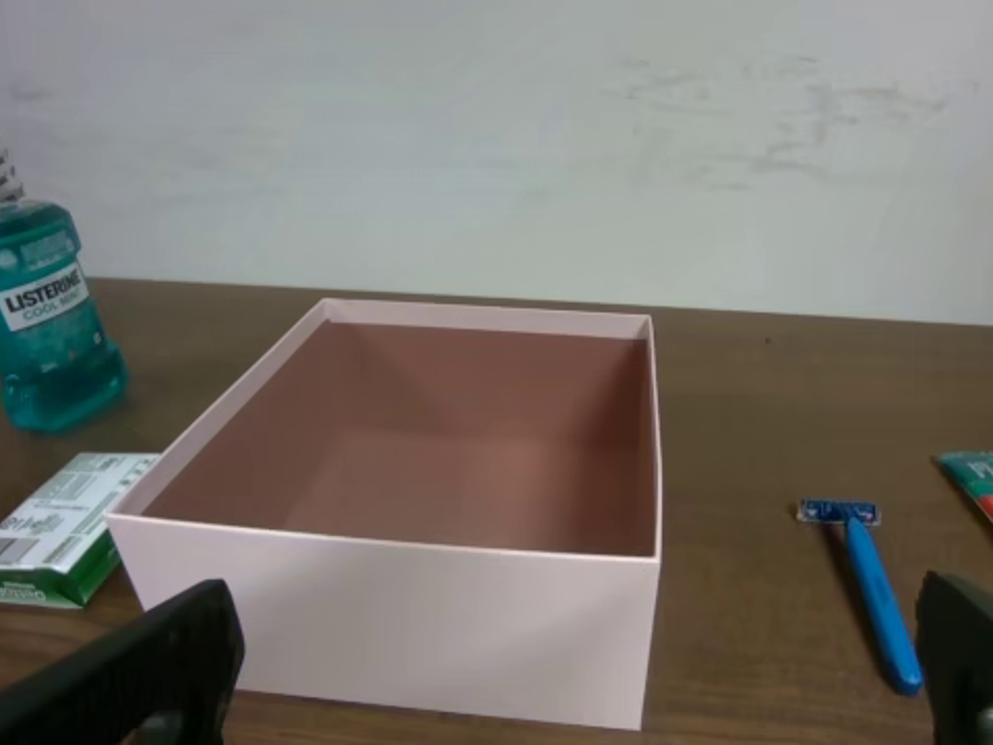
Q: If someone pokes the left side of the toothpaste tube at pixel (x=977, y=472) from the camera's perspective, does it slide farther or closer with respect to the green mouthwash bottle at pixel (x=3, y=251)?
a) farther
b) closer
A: a
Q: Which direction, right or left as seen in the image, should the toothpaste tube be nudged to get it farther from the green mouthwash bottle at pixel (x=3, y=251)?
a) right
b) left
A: a
